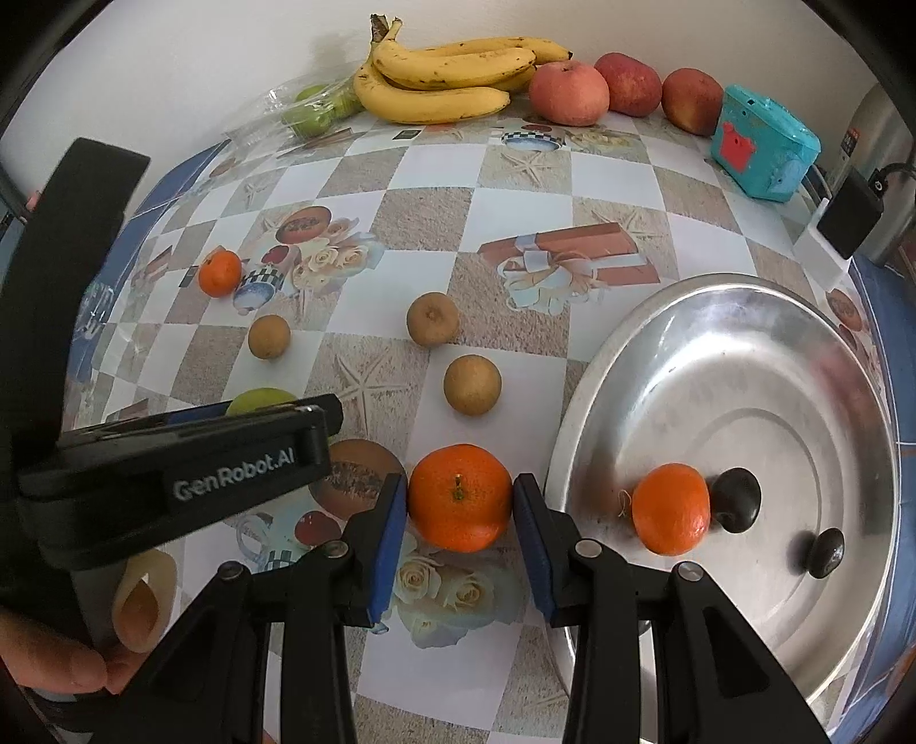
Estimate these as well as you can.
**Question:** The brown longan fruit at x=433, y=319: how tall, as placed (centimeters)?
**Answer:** 2.0

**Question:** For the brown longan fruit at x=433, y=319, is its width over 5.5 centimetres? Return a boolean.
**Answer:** False

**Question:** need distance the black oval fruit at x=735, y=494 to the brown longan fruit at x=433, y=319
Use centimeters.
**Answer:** 15.8

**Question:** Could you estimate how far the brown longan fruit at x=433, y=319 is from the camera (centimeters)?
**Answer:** 16.0

